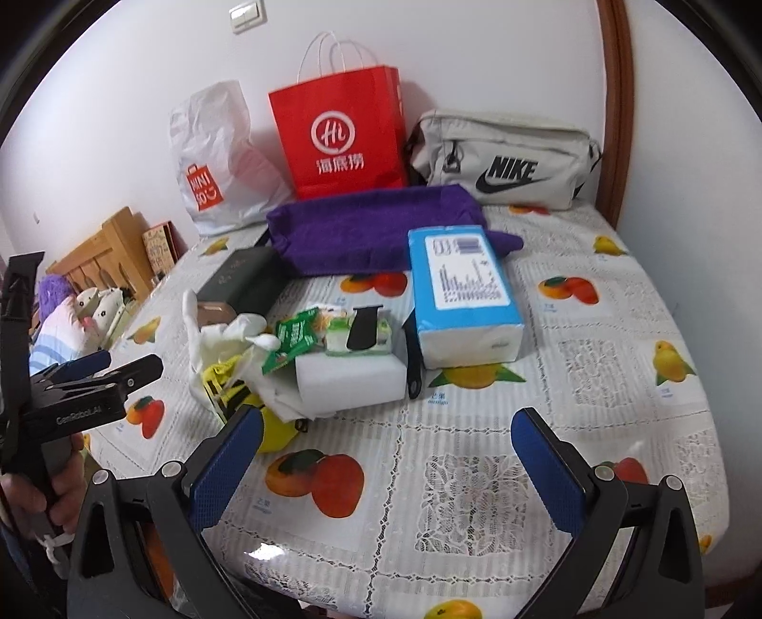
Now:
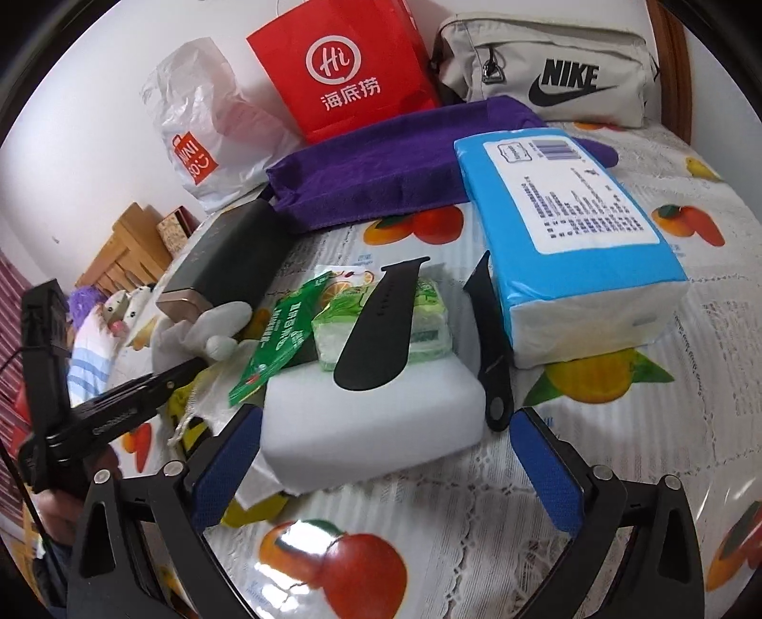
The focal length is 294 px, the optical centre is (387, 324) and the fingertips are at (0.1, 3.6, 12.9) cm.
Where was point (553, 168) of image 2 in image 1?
[461, 259]
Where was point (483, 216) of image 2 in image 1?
[414, 287]
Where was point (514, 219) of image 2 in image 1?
[429, 290]
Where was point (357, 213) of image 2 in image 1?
[338, 269]
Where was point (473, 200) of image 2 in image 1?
[412, 274]
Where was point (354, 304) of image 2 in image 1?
[345, 324]
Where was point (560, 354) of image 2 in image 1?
[451, 362]
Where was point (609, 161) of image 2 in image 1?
[516, 247]
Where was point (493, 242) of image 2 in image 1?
[416, 301]
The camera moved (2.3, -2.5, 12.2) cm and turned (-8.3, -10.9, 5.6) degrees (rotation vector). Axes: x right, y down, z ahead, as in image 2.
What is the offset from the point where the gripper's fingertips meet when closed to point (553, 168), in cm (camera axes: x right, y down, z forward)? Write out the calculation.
Match in image 1: (461, 259)
Lens distortion: too large to triangulate
Depth ≈ 12.6 cm
Right of the camera ≈ 9.2 cm
Down from the camera ≈ -8.6 cm
Offset = (right, down, depth) - fingertips = (9.2, -8.6, 12.6) - (0.1, 3.6, 12.9) = (9.1, -12.2, -0.3) cm
Between the fingers? no
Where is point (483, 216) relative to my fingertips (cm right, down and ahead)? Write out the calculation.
Match in image 1: (414, 287)
Lens distortion: too large to triangulate
Depth ≈ 12.5 cm
Right of the camera ≈ 4.5 cm
Down from the camera ≈ -5.0 cm
Offset = (right, down, depth) - fingertips = (4.5, -5.0, 12.5) - (0.1, 3.6, 12.9) = (4.4, -8.6, -0.4) cm
Between the fingers? no
